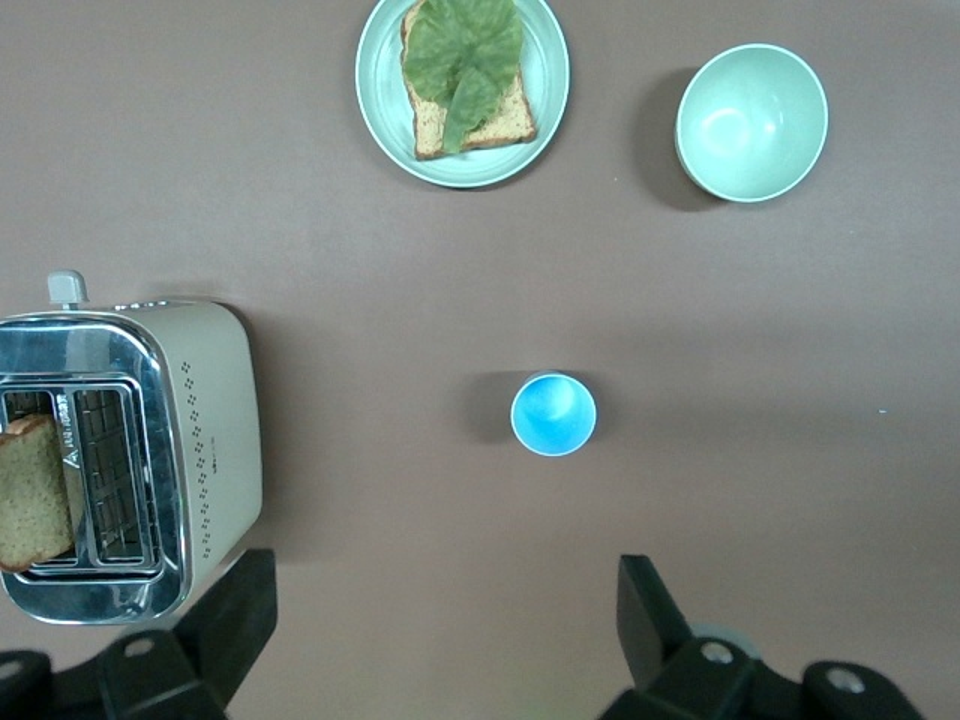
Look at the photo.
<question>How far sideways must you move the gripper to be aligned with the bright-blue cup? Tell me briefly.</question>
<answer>0.081 meters right to line up with the bright-blue cup.</answer>
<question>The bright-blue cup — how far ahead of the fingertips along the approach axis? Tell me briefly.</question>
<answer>Around 0.436 meters forward.</answer>
